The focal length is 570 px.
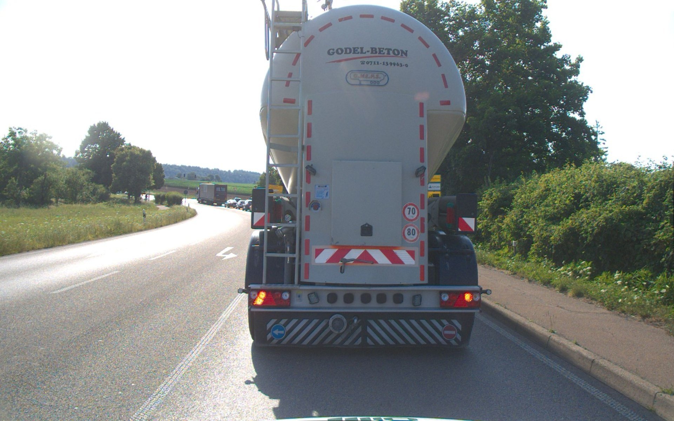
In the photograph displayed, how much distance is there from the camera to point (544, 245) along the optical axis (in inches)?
498

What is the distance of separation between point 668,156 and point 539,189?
448 cm

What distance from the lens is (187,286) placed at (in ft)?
35.5

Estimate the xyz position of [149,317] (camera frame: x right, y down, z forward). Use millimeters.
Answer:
(-2656, 1445, 7790)

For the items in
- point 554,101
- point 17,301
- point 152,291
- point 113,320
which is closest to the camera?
point 113,320

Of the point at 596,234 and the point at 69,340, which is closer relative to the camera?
the point at 69,340

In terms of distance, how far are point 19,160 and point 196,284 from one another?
2833 inches

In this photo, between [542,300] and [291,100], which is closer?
[291,100]

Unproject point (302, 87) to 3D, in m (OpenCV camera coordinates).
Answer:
(-0.43, -1.24, 6.12)

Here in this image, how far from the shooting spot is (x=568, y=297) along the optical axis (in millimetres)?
9543

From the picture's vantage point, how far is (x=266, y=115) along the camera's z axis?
647 cm

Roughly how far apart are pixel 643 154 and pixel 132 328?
35.1 ft

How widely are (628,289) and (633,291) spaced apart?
78 centimetres

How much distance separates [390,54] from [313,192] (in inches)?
66.0

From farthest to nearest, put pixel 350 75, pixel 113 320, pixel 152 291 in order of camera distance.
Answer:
pixel 152 291
pixel 113 320
pixel 350 75

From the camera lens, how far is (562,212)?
13.1m

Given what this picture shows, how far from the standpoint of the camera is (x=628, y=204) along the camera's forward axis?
10.4 metres

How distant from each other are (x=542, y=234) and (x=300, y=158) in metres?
7.99

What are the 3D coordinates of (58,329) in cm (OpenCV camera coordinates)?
(-343, 141, 684)

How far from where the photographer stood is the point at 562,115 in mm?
25914

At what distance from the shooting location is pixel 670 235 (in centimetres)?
895

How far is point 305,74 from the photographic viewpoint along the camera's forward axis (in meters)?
6.10

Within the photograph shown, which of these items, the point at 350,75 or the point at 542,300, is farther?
the point at 542,300
